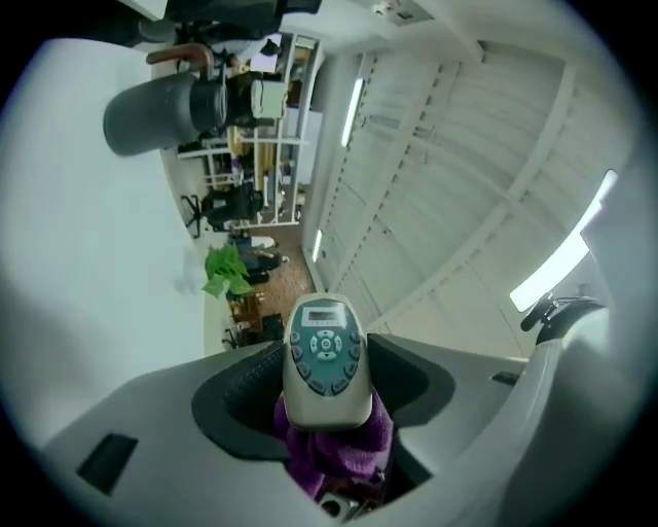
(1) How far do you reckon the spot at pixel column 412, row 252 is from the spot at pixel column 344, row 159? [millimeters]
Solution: 2598
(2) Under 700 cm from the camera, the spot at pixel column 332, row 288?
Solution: yes
